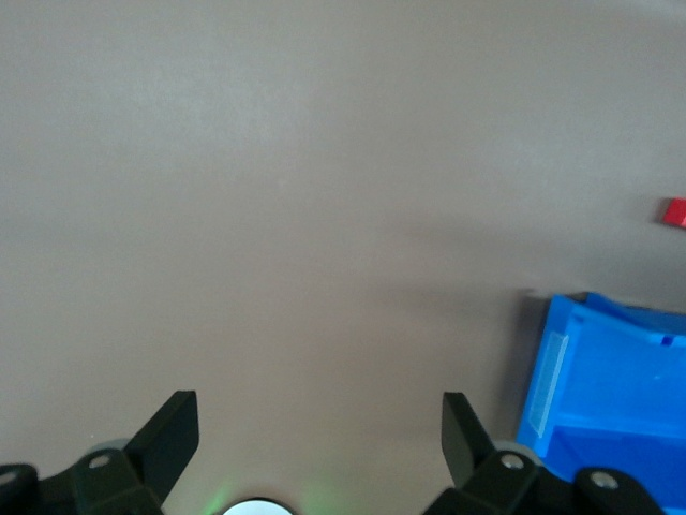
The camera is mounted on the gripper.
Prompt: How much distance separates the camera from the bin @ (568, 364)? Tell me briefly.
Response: Estimated at 56.6 cm.

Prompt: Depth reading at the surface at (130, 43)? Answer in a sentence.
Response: It's 53.2 cm away.

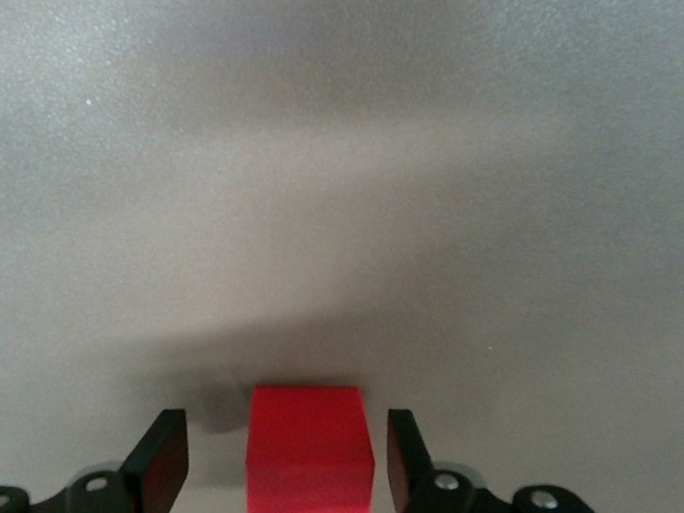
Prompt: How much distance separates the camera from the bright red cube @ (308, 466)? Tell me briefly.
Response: Estimated at 13.3 cm.

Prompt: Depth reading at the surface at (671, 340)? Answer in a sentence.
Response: It's 16.7 cm away.

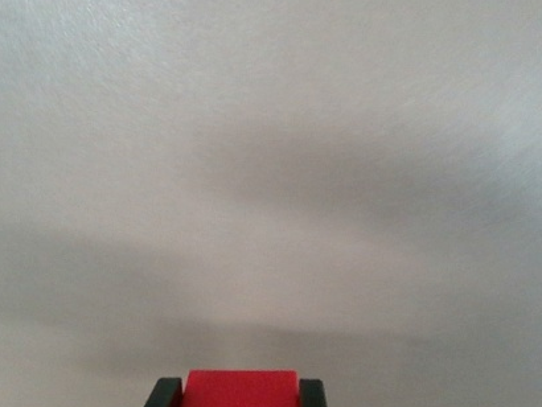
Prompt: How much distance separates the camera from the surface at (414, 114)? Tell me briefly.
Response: Estimated at 19.9 cm.

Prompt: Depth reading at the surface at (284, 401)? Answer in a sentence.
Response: It's 14.8 cm away.

